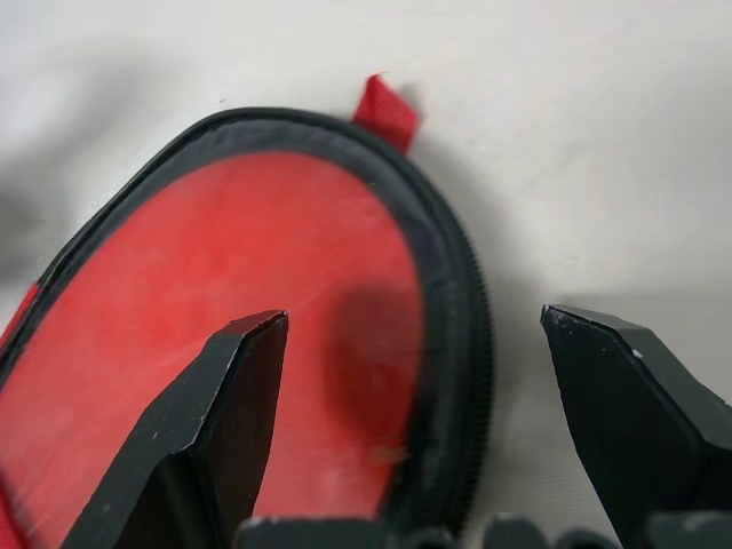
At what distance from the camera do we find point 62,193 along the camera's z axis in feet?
0.74

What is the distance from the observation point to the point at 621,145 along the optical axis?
0.11m

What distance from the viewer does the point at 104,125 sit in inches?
8.94

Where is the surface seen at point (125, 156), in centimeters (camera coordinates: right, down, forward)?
(-11.3, -5.7, 21.6)

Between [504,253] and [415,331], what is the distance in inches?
1.20

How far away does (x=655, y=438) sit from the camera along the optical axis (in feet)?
0.21

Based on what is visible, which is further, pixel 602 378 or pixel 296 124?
pixel 296 124

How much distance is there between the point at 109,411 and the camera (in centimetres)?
14.8

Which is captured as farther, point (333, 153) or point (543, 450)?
point (333, 153)

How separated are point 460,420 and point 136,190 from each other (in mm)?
148

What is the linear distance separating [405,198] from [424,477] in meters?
0.07

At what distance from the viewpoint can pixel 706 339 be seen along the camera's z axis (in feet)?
0.30

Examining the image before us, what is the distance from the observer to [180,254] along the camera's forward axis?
0.16 m

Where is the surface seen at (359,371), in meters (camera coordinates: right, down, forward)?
(0.000, 0.024, 0.111)

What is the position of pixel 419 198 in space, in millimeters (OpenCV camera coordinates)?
(16, -20, 121)

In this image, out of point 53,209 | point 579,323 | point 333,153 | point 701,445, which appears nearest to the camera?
point 701,445

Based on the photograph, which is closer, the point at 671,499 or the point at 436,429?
the point at 671,499

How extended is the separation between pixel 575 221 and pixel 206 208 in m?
0.12

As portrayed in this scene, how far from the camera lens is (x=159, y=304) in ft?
0.51

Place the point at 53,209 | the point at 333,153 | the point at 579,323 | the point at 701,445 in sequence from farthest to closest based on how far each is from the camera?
the point at 53,209 → the point at 333,153 → the point at 579,323 → the point at 701,445

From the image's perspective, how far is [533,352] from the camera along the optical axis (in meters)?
0.10

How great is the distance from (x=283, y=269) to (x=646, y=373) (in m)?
0.10

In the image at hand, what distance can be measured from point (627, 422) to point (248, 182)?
0.13 meters
